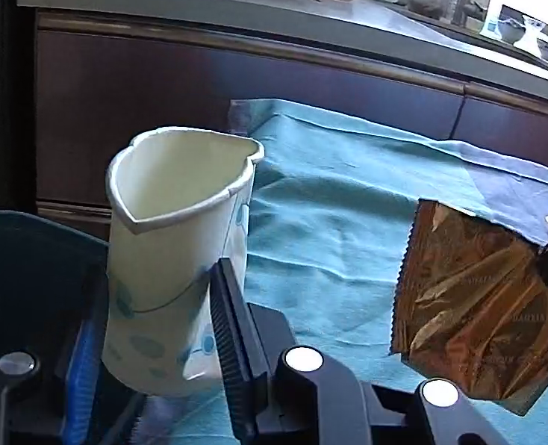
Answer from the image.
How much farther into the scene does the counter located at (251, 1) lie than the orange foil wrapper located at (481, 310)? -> 41.1 centimeters behind.
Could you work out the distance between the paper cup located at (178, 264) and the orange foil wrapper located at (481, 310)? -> ~14.4 centimeters
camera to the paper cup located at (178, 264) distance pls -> That's 11.2 centimeters.
